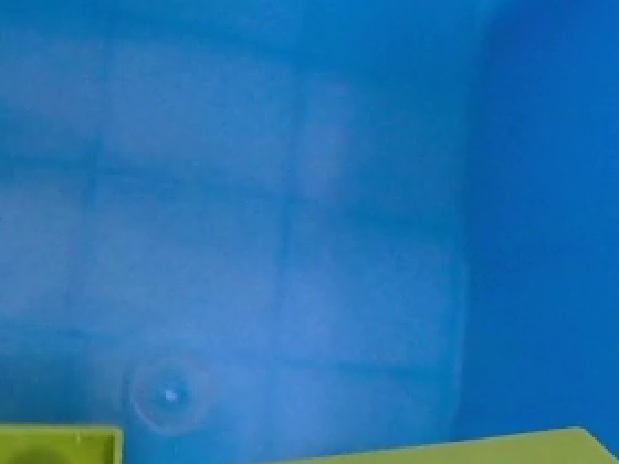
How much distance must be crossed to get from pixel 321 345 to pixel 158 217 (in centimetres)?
4.3

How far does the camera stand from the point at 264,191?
0.185 meters

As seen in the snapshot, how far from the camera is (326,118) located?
19.2cm

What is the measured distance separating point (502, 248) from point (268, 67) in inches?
2.49

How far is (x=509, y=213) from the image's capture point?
0.614ft

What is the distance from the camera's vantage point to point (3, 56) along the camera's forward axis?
17.4cm

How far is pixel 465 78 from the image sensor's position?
204mm

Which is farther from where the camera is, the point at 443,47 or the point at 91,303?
the point at 443,47

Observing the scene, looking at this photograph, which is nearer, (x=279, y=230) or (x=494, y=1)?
(x=279, y=230)

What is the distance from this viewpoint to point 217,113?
0.185 m

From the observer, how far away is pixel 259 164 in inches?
7.32

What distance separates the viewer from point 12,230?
0.556 feet

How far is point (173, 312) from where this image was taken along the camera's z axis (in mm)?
176

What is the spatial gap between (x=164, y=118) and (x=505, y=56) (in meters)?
0.077

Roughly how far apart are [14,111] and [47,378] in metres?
0.052

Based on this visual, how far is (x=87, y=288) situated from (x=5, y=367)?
2.2 centimetres

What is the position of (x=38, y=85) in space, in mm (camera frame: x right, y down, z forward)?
(-53, -29, 175)

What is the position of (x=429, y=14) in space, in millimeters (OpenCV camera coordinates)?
(28, -49, 203)

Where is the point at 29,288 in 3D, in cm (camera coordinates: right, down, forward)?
(-5.4, 1.1, 16.9)

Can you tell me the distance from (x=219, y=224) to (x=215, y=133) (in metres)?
0.019
